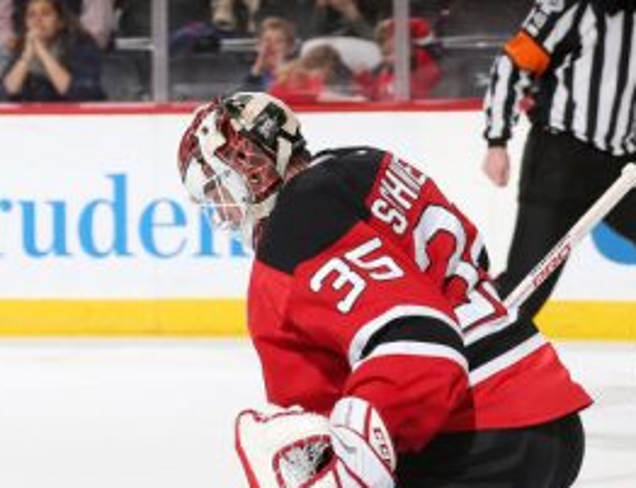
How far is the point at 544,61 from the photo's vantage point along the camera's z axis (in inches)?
513

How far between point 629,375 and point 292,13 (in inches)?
103

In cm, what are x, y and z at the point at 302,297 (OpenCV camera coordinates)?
(-2, 7, 653)

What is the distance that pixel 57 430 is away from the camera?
12665 millimetres

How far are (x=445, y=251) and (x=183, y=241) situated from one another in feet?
32.1

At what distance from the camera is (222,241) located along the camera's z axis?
1649 cm

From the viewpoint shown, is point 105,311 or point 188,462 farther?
point 105,311

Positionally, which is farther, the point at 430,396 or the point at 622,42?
the point at 622,42

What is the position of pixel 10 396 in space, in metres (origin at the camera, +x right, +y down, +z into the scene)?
(-0.85, 0.42, 13.92)

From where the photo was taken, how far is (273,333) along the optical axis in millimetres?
6722

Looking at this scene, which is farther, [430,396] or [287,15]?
[287,15]

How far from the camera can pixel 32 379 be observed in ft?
47.9

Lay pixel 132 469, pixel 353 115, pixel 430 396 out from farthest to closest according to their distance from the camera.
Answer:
pixel 353 115, pixel 132 469, pixel 430 396

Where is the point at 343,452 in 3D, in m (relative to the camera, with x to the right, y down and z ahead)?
(0.03, 0.26, 6.37)

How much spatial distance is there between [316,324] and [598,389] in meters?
7.54

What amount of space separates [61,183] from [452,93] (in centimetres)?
136

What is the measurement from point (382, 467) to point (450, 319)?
25 centimetres

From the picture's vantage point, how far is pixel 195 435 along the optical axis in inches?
491

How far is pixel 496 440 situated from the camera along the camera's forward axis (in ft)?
22.5

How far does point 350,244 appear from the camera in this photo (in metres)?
6.50

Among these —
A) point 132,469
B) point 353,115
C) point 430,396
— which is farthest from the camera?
point 353,115

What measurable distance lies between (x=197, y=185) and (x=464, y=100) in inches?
373

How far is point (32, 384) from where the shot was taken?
47.2 feet
